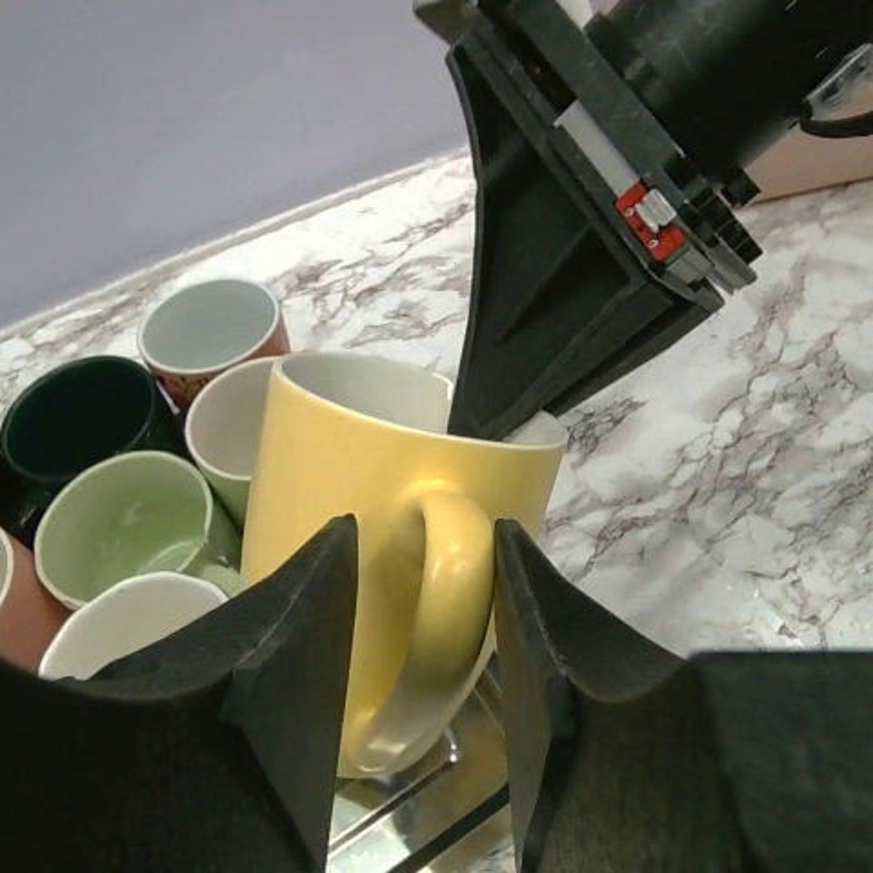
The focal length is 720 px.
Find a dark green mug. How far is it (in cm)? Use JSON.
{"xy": [100, 408], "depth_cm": 43.3}
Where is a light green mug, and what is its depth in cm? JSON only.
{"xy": [142, 513], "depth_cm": 39.4}
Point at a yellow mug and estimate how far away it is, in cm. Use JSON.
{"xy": [355, 441], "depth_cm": 16.0}
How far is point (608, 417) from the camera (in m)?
0.475
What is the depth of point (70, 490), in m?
0.360
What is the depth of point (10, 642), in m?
0.317
